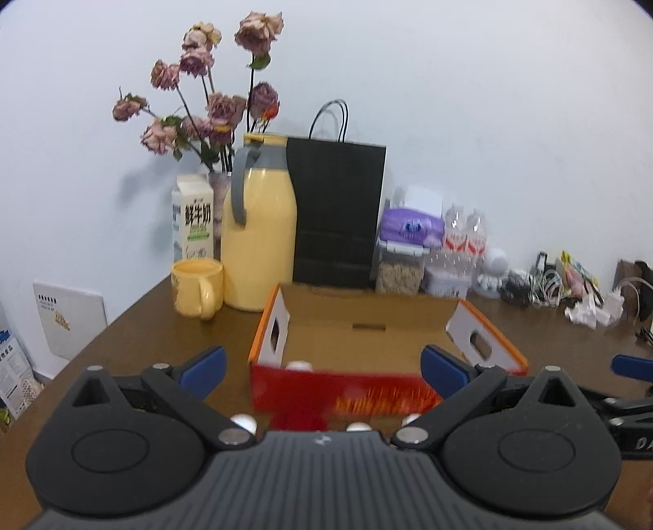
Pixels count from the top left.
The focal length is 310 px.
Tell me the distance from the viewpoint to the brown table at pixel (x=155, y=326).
44.1 cm

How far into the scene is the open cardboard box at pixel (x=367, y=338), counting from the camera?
49.1 cm

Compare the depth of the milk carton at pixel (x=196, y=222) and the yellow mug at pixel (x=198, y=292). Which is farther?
the milk carton

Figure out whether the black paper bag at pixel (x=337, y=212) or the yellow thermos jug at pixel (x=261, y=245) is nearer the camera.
the yellow thermos jug

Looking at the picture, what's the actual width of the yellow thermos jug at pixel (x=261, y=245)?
13.3 cm

